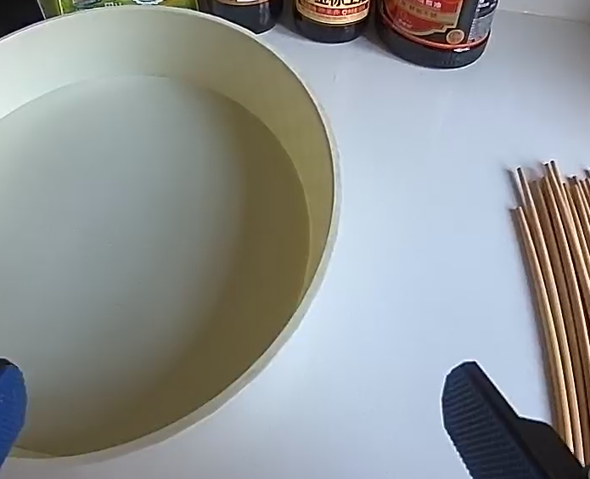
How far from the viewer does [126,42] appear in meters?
0.330

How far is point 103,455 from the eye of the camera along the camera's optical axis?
0.178 m

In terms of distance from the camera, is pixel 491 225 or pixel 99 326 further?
pixel 491 225

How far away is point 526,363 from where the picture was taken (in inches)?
11.20

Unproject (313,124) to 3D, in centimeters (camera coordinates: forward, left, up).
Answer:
(27.2, -1.0, 6.1)

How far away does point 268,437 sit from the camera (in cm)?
26.2

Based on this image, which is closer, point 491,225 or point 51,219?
point 51,219

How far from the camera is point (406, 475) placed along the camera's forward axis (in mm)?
254

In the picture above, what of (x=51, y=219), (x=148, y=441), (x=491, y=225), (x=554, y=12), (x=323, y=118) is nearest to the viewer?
(x=148, y=441)

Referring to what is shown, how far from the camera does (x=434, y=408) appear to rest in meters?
0.272

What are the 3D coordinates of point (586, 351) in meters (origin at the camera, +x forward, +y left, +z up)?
(0.279, -0.180, -0.069)

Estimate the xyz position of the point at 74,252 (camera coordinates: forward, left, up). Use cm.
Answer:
(28.3, 12.7, -0.8)

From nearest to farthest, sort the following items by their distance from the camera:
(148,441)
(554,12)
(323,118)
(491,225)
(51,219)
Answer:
(148,441) < (323,118) < (51,219) < (491,225) < (554,12)

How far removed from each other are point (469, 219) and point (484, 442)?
10.07 inches

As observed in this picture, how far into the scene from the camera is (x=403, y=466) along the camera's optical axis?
0.839 ft

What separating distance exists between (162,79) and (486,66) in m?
0.267

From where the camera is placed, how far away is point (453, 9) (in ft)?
1.140

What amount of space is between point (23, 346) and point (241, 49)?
0.713 feet

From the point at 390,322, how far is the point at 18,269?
220 mm

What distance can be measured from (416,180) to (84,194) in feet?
0.713

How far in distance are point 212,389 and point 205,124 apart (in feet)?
0.565

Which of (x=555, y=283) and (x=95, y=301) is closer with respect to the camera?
(x=95, y=301)

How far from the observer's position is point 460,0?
340 mm
